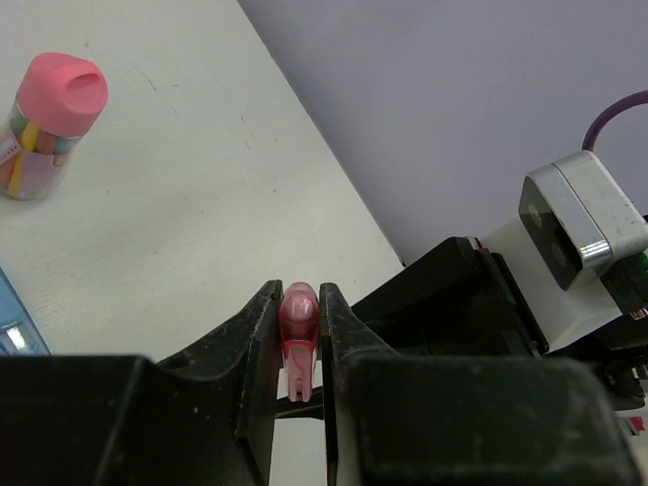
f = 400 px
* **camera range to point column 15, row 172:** 27.4cm.
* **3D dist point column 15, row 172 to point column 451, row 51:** 56.7cm.
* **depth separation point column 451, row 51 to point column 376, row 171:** 12.9cm.
